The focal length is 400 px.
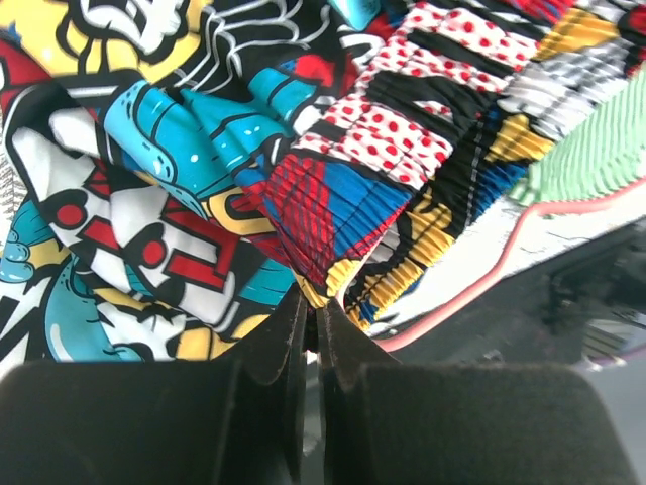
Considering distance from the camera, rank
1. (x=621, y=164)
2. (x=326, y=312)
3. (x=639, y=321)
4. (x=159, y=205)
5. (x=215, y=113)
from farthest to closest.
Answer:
(x=639, y=321) → (x=621, y=164) → (x=159, y=205) → (x=215, y=113) → (x=326, y=312)

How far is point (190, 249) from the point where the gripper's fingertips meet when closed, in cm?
8.4

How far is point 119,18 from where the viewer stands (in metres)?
0.173

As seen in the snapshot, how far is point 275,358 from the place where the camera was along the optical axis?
0.265 ft

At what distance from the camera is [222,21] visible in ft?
0.579

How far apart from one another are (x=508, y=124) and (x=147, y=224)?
0.535 ft

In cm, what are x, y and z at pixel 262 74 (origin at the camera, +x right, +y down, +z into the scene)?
(-2.2, -7.3, 16.7)

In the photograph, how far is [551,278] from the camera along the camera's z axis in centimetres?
36.7

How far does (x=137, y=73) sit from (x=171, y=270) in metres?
0.092

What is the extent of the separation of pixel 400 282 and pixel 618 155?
327 millimetres

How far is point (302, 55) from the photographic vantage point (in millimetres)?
168

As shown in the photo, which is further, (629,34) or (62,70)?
(62,70)

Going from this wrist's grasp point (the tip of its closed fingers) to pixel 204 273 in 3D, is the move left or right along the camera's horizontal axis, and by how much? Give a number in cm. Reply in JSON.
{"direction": "left", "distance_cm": 5.6}

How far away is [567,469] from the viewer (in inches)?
1.12

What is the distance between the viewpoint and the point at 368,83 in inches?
4.68

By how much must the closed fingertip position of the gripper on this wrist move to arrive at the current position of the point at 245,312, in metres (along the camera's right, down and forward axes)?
(-0.036, 0.018, 0.067)

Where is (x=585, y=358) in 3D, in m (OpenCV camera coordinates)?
(0.289, 0.119, 0.416)

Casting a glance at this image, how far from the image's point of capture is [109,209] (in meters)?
0.191

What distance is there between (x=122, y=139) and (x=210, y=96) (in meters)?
0.042

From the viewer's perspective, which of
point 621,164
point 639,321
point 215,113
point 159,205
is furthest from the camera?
point 639,321

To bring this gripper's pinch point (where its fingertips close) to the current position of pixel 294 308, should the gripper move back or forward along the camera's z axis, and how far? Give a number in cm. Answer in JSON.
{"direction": "back", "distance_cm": 3.7}

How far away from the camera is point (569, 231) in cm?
36.3

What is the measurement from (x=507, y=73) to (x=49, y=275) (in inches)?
8.19

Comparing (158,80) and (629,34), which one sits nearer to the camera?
(629,34)

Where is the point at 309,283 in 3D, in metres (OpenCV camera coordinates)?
(-0.002, 0.011, 0.116)

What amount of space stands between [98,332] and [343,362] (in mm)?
175

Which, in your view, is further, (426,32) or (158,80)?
(158,80)
